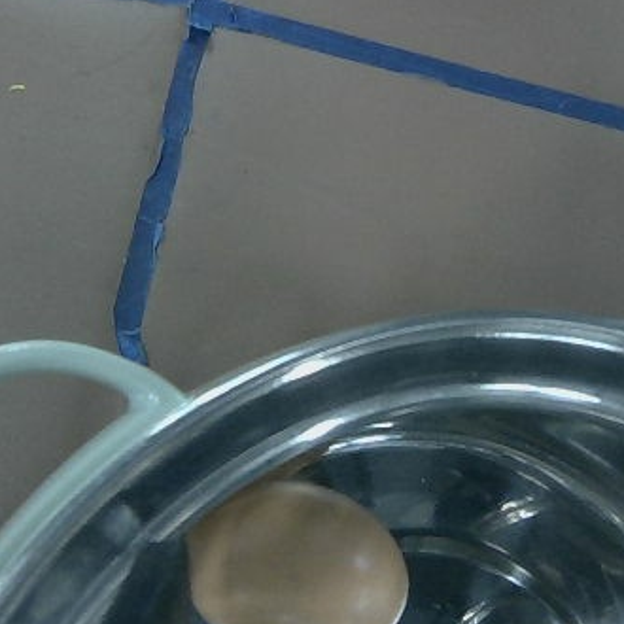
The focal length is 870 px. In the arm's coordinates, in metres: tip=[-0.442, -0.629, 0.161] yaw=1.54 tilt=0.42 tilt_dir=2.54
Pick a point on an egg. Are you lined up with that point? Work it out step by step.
Egg: pixel (297, 572)
Where the gripper would land: (345, 536)
Gap right in the image ~ -0.013 m
Gap up in the image ~ -0.008 m
Image right, in the arm's axes = (cos(yaw), sin(yaw)) = (cos(1.54), sin(1.54)) = (0.031, 1.000)
Image up, in the arm's axes = (-sin(yaw), cos(yaw)) = (-1.000, 0.031)
Move = gap right * image right + gap up * image up = -0.013 * (0.031, 1.000) + (-0.008) * (-1.000, 0.031) = (0.008, -0.013) m
Goal = tip + move = (-0.442, -0.629) + (0.008, -0.013) = (-0.434, -0.642) m
Length of the move = sqrt(0.008**2 + (-0.013)**2) = 0.015 m
Lined up (within 0.02 m)? 0.015 < 0.02, so yes
